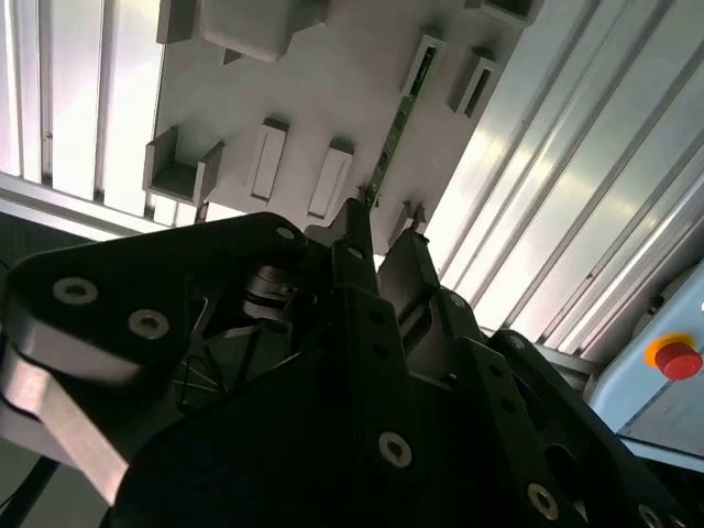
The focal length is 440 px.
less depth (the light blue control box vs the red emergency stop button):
the red emergency stop button
